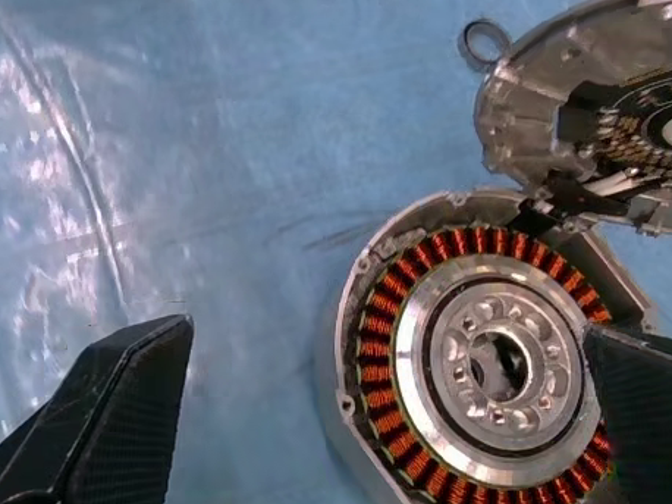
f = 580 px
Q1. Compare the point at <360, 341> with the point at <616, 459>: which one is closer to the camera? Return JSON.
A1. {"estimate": "point at <616, 459>"}

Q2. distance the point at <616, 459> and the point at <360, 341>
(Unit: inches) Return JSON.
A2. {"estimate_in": 2.7}

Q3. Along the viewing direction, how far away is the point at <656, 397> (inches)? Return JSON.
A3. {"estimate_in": 3.2}

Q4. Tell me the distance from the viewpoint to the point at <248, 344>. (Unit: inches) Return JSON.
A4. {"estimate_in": 6.5}

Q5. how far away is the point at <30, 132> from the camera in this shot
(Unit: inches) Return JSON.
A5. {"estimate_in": 6.6}

